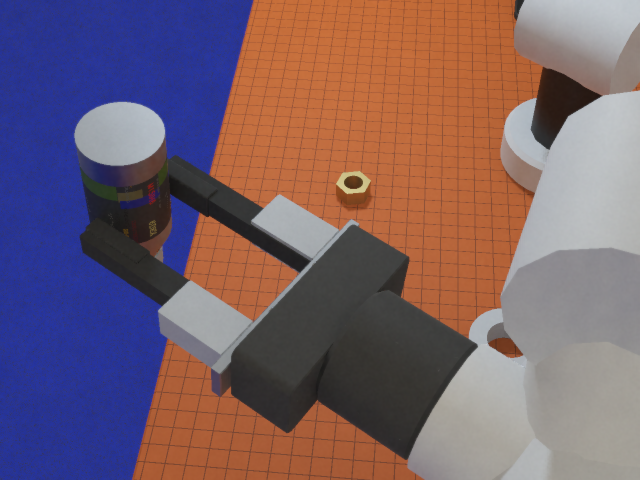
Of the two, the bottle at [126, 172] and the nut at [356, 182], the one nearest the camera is the bottle.
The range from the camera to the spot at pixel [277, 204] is 50 centimeters.
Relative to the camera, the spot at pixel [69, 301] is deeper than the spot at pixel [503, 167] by 89 centimeters.
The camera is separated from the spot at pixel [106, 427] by 155 centimeters.
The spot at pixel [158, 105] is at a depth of 210 centimeters.
